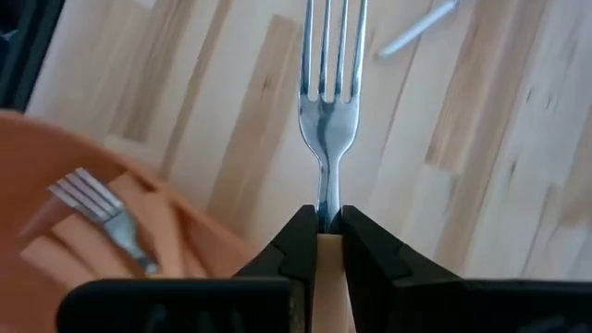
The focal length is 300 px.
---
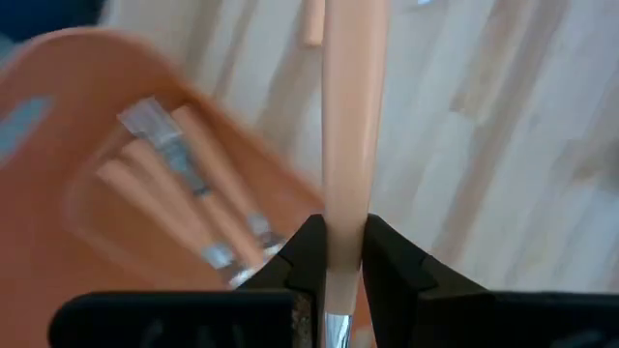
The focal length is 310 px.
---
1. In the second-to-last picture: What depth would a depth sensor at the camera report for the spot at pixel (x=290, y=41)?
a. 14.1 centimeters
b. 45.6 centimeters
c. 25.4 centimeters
c
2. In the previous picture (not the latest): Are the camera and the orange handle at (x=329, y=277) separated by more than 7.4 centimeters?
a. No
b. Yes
b
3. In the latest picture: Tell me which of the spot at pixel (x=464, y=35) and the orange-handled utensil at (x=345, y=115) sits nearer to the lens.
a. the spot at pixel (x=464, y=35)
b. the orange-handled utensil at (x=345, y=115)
b
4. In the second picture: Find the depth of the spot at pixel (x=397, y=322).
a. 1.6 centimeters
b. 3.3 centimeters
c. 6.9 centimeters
c
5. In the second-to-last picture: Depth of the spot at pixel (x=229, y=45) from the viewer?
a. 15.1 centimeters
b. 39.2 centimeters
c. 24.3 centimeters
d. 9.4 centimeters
c
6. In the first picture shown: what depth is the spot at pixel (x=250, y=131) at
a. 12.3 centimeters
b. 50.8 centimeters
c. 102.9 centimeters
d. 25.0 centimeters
d
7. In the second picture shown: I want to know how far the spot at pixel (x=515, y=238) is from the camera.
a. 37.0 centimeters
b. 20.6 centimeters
a
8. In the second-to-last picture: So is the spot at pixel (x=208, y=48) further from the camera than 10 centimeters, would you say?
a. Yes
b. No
a
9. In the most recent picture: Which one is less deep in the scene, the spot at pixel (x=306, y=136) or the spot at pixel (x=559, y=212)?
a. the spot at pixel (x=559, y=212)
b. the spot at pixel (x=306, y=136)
b
